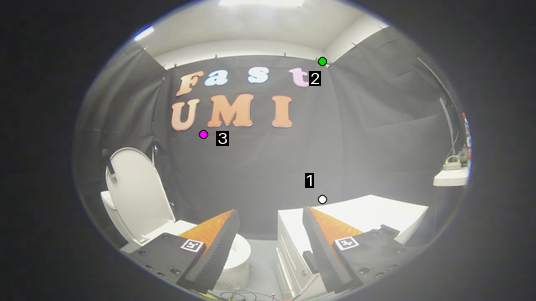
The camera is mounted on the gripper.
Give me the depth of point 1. 109.8 centimetres
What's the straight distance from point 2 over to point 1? 172.7 centimetres
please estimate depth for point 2 115.6 centimetres
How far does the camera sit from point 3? 106.0 centimetres
